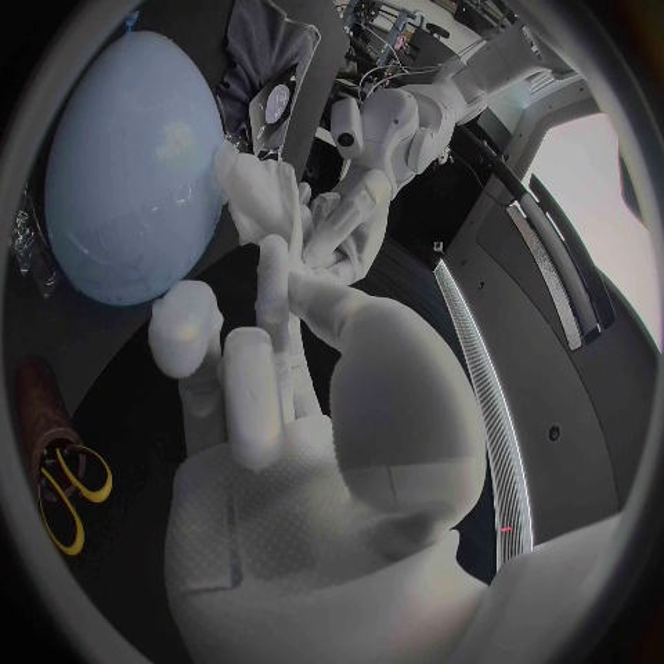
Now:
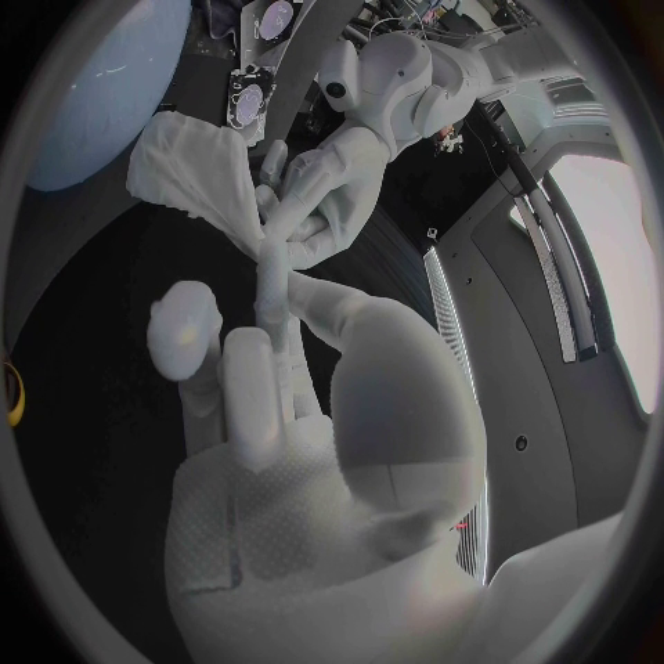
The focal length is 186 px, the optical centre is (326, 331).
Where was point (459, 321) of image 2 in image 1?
[478, 326]
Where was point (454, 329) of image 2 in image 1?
[473, 335]
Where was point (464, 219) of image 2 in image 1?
[466, 224]
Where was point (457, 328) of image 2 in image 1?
[476, 333]
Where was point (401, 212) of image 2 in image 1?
[406, 234]
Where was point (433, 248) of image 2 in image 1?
[442, 260]
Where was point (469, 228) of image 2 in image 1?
[473, 232]
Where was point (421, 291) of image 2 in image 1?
[437, 307]
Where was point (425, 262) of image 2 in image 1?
[436, 276]
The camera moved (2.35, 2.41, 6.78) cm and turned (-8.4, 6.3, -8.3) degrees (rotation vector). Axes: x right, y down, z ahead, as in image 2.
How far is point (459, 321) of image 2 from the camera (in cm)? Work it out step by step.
Same point in image 1: (478, 326)
Lens distortion: too large to triangulate
Depth ≈ 145.8 cm
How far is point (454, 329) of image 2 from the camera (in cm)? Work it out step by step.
Same point in image 1: (473, 335)
Lens distortion: too large to triangulate
Depth ≈ 143.5 cm
